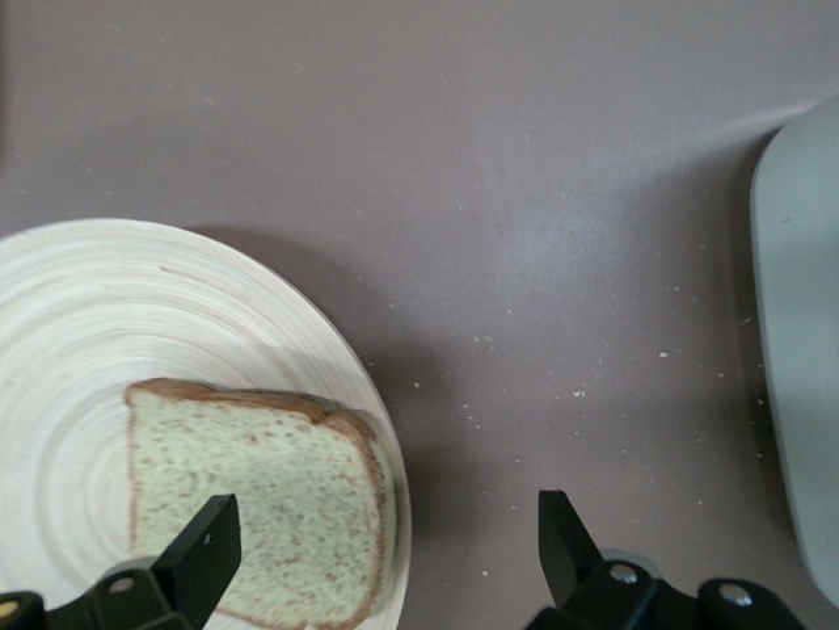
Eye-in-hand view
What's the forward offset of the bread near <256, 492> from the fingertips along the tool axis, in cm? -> About 7.4 cm along the axis.
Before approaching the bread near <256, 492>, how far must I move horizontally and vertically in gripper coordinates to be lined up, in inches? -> It's 2.7 in left and 1.3 in down in the gripper's frame.
